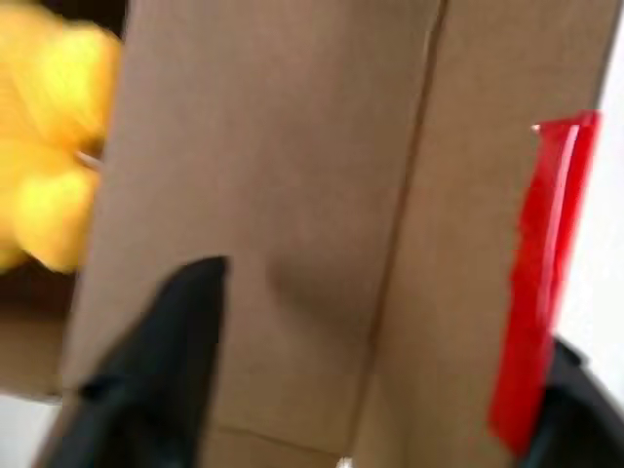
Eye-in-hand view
sensor-to-surface at [254, 237] distance: 0.109 meters
viewer distance to the surface at [406, 52]: 0.108 meters
dist the surface at [285, 362] to the surface at [88, 140]: 0.096 meters
the surface at [350, 25] distance from the surface at [228, 212]: 0.062 meters
